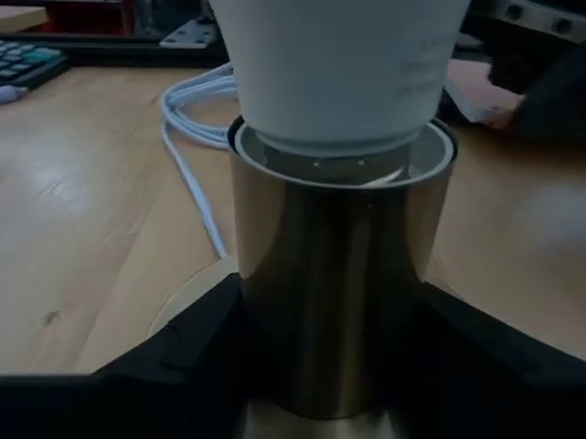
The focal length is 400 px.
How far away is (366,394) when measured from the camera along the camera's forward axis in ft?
0.285

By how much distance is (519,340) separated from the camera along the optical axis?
0.069m

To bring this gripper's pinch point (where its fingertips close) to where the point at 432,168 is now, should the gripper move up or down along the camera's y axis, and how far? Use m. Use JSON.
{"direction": "up", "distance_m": 0.029}

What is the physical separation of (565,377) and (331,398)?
4.5cm

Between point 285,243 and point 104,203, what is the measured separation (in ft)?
0.573

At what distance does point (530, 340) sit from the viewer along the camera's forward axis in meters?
0.069

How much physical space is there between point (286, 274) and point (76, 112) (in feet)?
1.050

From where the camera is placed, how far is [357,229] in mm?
63

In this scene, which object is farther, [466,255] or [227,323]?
[466,255]

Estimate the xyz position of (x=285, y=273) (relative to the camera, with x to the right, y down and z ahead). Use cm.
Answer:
(-0.1, 1.0, 7.1)

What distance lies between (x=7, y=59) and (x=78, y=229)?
313mm

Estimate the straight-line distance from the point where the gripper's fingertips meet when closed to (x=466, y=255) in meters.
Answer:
0.101

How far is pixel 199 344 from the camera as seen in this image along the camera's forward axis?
66 mm

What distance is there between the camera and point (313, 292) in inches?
2.78

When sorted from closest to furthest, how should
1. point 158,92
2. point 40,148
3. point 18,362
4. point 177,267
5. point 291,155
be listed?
point 291,155, point 18,362, point 177,267, point 40,148, point 158,92

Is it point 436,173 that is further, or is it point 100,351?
point 100,351

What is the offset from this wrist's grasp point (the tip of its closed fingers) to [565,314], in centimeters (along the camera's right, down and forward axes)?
(9.8, 1.7, 4.4)

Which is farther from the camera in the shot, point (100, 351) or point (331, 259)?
point (100, 351)

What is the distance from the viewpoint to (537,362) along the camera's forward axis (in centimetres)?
6.1

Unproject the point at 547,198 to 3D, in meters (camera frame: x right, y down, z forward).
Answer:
(0.145, -0.012, 0.226)

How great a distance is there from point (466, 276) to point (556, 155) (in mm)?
166

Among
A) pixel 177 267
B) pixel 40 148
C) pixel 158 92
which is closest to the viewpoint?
pixel 177 267

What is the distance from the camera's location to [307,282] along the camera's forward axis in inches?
2.75

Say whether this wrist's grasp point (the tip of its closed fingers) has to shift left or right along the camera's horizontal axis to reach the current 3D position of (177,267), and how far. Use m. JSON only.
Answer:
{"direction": "left", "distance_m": 0.058}

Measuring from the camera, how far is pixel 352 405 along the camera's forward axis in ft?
0.287

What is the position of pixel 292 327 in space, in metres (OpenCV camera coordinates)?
(0.000, 0.021, 0.077)

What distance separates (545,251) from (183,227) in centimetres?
17.3
